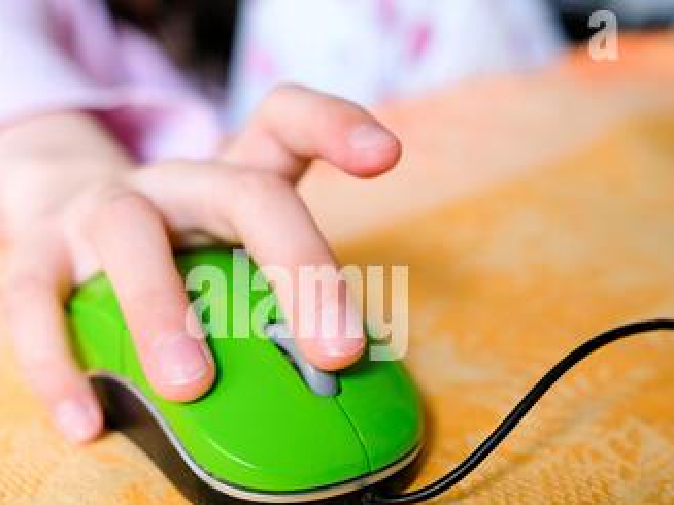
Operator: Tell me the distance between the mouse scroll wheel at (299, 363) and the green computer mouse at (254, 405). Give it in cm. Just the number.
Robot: 1.5
